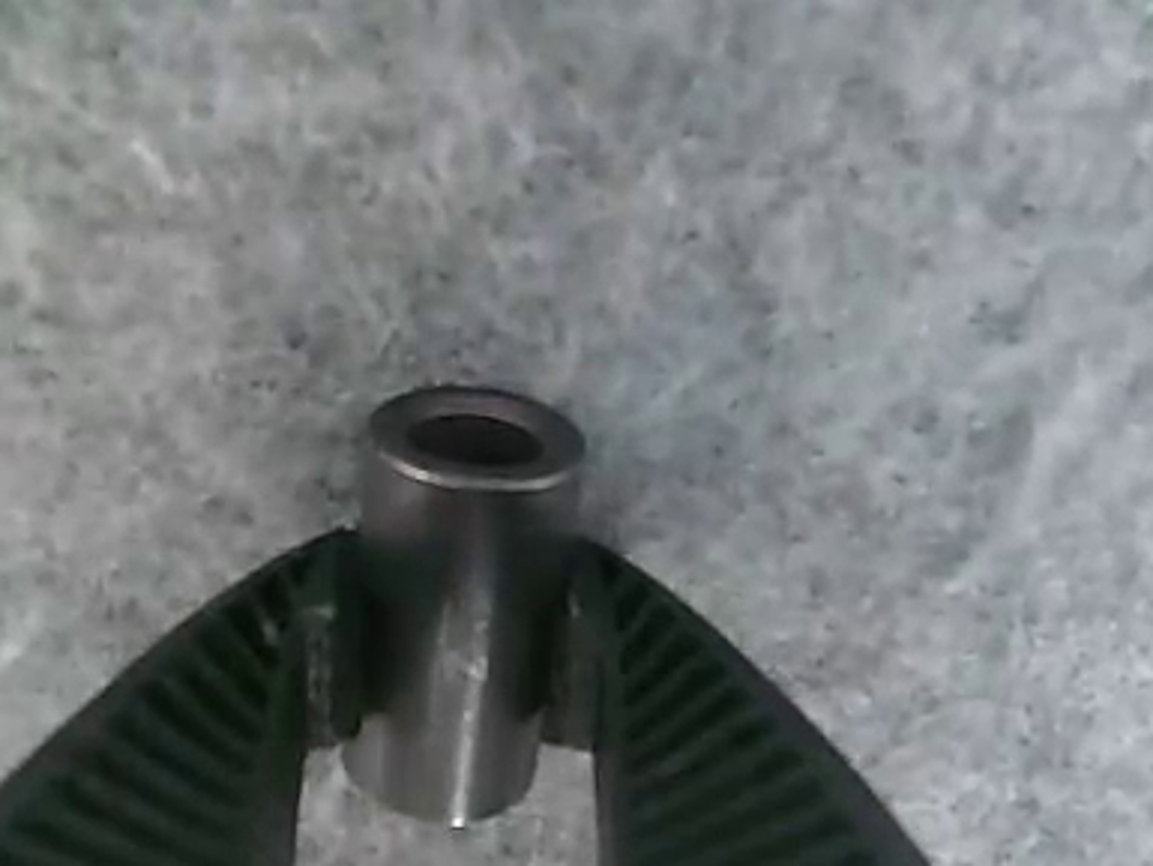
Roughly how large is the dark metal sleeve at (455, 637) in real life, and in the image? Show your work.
Physical size ≈ 3.9 cm
Edge pixels: (436, 820), (481, 391)
Apparent size = sqrt((481 - 436)^2 + (820 - 391)^2) = 431 px
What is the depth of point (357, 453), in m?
0.127
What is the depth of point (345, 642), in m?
0.116
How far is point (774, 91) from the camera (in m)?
0.115
